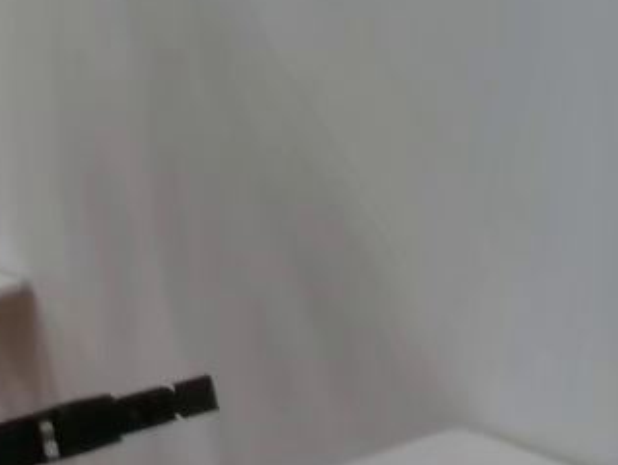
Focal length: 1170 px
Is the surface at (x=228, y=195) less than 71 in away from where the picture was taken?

yep

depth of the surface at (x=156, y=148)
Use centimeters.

138.7

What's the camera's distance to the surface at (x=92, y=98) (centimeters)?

153.0

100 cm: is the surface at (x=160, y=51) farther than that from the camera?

yep

